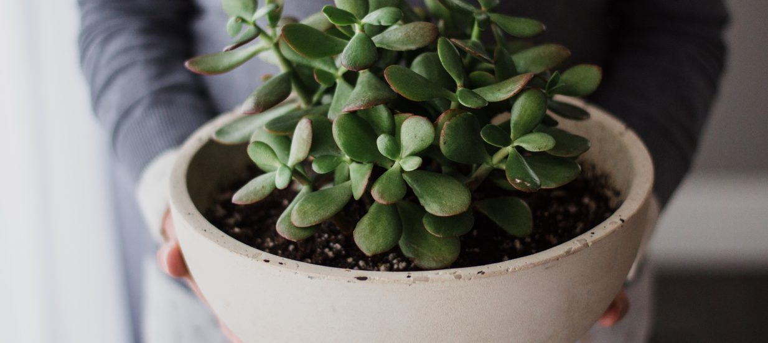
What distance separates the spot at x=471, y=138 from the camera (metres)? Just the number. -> 0.530
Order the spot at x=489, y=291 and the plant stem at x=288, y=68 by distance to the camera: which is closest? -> spot at x=489, y=291
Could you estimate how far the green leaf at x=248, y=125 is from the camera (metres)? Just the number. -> 0.611
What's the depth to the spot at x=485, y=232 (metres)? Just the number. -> 0.600
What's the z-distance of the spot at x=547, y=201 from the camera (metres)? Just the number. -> 0.648
